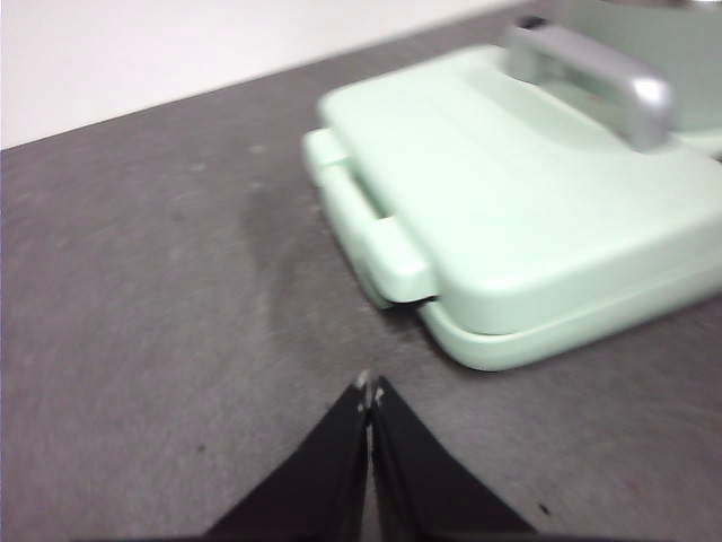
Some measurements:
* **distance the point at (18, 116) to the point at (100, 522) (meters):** 0.552
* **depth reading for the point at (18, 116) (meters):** 0.618
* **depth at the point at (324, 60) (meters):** 0.695
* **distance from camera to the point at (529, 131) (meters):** 0.313
